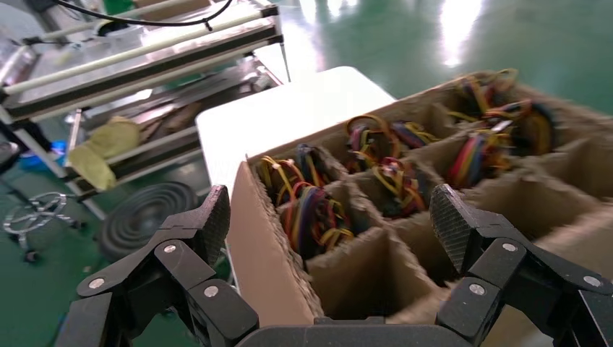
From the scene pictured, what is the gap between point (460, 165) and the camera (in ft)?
1.227

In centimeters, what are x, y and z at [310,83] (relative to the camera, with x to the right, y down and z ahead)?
(0.6, -32.5, 109.9)

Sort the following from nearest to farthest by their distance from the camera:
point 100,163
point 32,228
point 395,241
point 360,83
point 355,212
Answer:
point 395,241
point 355,212
point 360,83
point 100,163
point 32,228

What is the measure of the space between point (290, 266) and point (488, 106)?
0.349 meters

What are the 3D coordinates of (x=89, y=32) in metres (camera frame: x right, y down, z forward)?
(-1.109, -0.729, 1.582)

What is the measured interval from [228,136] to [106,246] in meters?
0.506

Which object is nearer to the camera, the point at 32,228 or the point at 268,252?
the point at 268,252

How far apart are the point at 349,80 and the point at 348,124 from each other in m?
0.691

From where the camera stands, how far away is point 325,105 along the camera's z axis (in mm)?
982

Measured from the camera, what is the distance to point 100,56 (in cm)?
131.2

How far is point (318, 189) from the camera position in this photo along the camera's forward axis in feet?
1.080

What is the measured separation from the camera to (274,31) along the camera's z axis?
1.341 meters

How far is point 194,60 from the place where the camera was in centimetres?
127.8

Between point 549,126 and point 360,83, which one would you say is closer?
point 549,126

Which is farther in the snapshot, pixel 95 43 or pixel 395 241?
pixel 95 43

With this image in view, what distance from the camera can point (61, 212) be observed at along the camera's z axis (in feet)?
6.678

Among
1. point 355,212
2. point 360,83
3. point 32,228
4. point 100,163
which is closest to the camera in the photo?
point 355,212

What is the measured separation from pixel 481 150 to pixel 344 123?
0.173 m

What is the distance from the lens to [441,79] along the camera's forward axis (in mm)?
2182

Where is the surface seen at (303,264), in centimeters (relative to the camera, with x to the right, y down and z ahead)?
(-0.5, 8.6, 31.0)

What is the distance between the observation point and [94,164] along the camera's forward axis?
4.496 ft

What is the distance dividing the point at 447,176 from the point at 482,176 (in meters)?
0.047

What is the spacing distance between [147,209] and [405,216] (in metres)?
0.979
